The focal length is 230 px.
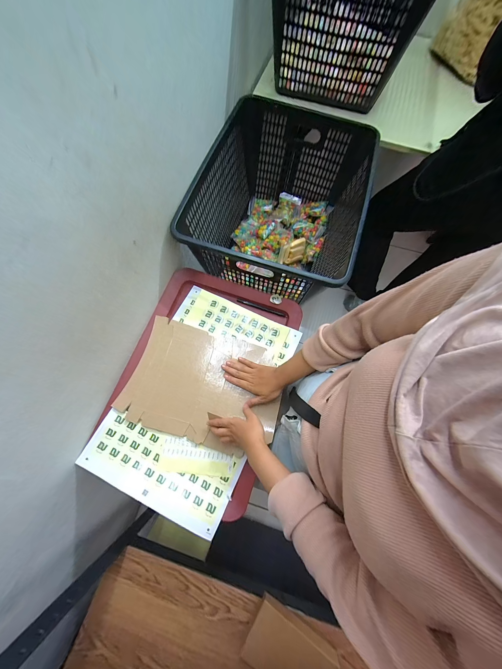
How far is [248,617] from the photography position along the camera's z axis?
548mm

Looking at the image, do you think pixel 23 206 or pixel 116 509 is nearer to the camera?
pixel 23 206

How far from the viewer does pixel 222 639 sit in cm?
54.2

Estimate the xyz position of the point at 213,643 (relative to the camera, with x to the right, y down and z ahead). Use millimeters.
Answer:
(-88, 725, 542)

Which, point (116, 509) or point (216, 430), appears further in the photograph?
point (116, 509)

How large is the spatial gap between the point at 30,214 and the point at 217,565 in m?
0.865

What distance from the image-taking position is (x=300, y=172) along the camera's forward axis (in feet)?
2.659

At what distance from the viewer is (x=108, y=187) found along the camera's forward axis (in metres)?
0.359

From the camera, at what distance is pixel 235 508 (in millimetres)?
480

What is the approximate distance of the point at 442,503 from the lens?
160 mm

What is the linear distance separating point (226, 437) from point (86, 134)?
20.68 inches

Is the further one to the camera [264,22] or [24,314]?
[264,22]

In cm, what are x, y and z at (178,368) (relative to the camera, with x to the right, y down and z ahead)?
(-17.9, 8.3, 56.7)

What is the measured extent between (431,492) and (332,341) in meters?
0.245

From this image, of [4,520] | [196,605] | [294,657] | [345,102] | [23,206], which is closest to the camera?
[23,206]

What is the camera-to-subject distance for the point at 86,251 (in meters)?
0.356

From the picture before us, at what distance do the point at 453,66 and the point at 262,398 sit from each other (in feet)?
3.923

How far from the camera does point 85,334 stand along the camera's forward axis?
409 mm

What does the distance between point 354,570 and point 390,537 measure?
0.116 metres

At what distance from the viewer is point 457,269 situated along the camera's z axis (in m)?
0.228

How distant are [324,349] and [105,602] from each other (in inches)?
31.93

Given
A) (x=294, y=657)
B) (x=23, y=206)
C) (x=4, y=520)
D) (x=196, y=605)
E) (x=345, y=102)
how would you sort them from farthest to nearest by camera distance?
1. (x=345, y=102)
2. (x=196, y=605)
3. (x=294, y=657)
4. (x=4, y=520)
5. (x=23, y=206)

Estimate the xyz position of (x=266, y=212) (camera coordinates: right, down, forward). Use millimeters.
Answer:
(61, -489, 929)
